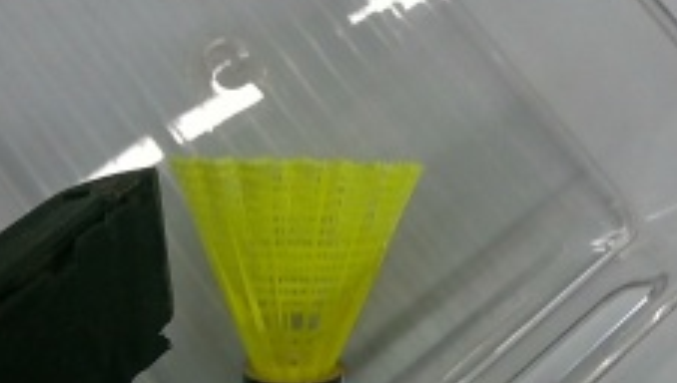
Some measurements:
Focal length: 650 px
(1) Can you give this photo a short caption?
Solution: Yellow shuttlecock in a clear plastic container
(2) From the camera's point of view, is the yellow shuttlecock at pixel [295, 261] or the spot at [534, 354] farther away? Reply in plain English.
Solution: It's the spot at [534, 354].
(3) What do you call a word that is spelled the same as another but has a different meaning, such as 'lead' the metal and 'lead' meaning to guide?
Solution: Such a word is called a homograph.
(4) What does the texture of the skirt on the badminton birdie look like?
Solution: It has a fine mesh pattern with rows of small openings and lengthwise ribs.
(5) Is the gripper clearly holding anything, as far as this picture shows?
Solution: Nothing that can be clearly seen
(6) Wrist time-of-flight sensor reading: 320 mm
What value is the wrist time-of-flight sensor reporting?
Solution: The wrist time-of-flight sensor is reporting 320 mm.
